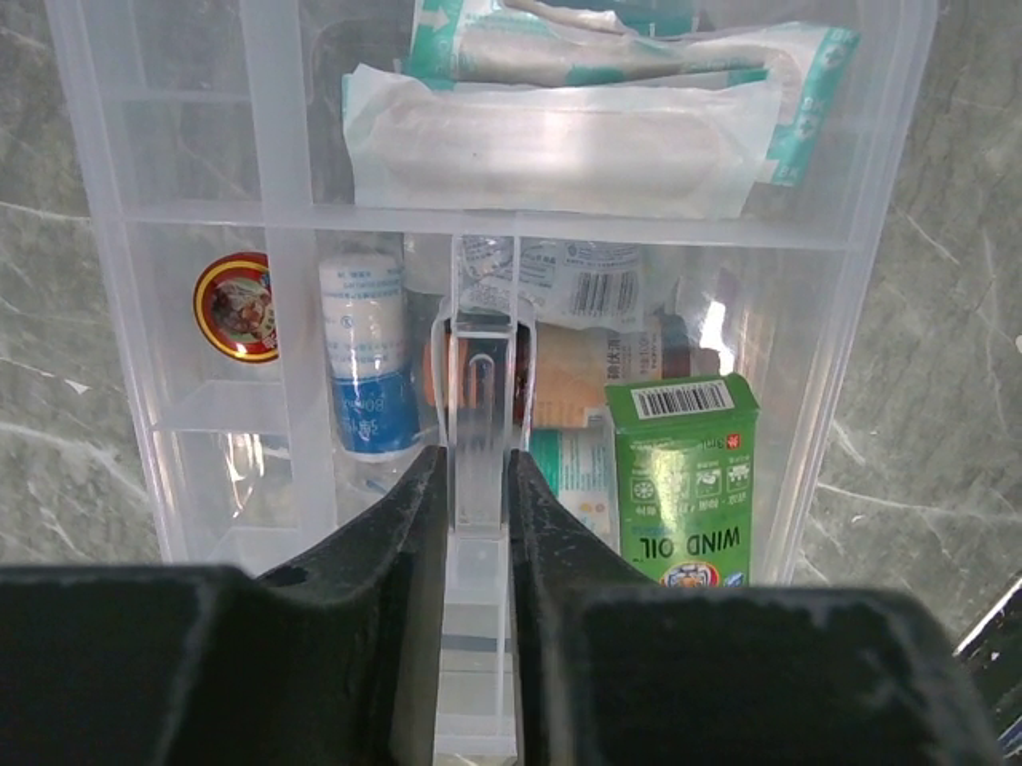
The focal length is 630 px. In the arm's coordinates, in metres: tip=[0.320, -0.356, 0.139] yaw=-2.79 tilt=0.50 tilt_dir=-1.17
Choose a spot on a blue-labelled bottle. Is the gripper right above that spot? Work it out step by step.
Blue-labelled bottle: pixel (369, 369)
Spot straight below the gripper: (524, 325)
Error right in the picture ≈ -0.059 m
Error up in the picture ≈ -0.008 m
Picture right, in the arm's axes = (cos(yaw), sin(yaw)) = (cos(-2.79), sin(-2.79)) = (-0.939, -0.344)
Picture up, in the arm's axes = (-sin(yaw), cos(yaw)) = (0.344, -0.939)
Move = error right × picture right + error up × picture up = -0.059 × (-0.939, -0.344) + (-0.008) × (0.344, -0.939) = (0.053, 0.028) m
New position = tip + move = (0.320, -0.356) + (0.053, 0.028) = (0.373, -0.328) m
Length of the move = √(0.053² + 0.028²) = 0.060 m
Lined up (within 0.02 m)? 0.060 ≥ 0.02, so no
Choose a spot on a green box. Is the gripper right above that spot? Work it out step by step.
Green box: pixel (682, 481)
Spot straight below the gripper: (524, 325)
Error right in the picture ≈ 0.040 m
Error up in the picture ≈ -0.002 m
Picture right, in the arm's axes = (cos(yaw), sin(yaw)) = (cos(-2.79), sin(-2.79)) = (-0.939, -0.344)
Picture up, in the arm's axes = (-sin(yaw), cos(yaw)) = (0.344, -0.939)
Move = error right × picture right + error up × picture up = 0.040 × (-0.939, -0.344) + (-0.002) × (0.344, -0.939) = (-0.038, -0.012) m
New position = tip + move = (0.320, -0.356) + (-0.038, -0.012) = (0.282, -0.368) m
Length of the move = √((-0.038)² + (-0.012)²) = 0.040 m
Lined up (within 0.02 m)? 0.040 ≥ 0.02, so no
